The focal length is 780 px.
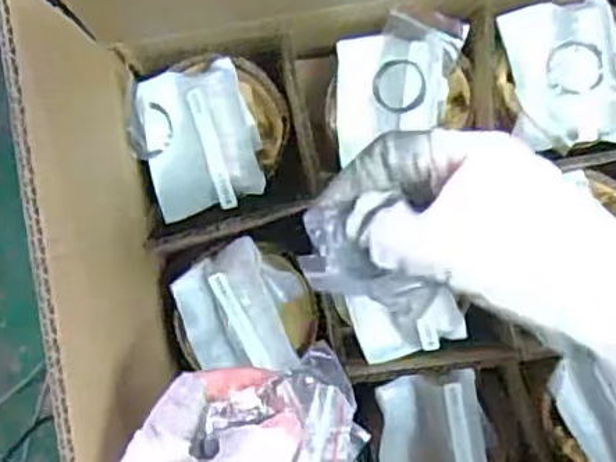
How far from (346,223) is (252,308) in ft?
0.613

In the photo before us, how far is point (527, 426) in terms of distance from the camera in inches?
20.64

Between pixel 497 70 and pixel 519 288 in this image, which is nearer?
pixel 519 288

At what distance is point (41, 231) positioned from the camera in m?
0.290

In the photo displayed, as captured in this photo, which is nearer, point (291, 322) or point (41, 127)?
point (41, 127)

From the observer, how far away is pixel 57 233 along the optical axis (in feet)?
1.004

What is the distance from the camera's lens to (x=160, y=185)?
502 millimetres

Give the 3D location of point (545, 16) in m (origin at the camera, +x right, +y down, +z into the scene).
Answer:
(0.150, -0.137, 0.513)

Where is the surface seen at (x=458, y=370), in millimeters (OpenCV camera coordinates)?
(96, 91, 523)

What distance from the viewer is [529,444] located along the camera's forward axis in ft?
1.720

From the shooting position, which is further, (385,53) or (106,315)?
(385,53)

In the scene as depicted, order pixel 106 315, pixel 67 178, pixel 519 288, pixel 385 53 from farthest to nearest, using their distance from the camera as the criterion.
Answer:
pixel 385 53 > pixel 106 315 > pixel 67 178 > pixel 519 288

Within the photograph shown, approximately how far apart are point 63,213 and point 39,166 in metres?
0.032

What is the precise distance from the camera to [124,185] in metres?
0.462

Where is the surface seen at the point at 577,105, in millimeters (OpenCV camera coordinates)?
(168, -79, 510)

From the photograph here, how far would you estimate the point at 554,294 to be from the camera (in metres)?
0.297

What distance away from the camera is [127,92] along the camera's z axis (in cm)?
47.9

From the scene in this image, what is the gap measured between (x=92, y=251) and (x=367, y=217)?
0.129 m

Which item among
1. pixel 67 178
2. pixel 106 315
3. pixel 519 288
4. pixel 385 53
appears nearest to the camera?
pixel 519 288

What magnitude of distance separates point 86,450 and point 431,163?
179 mm

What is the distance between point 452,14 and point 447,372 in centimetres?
22.8

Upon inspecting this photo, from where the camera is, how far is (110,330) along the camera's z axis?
1.223 ft

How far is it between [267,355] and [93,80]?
8.26 inches
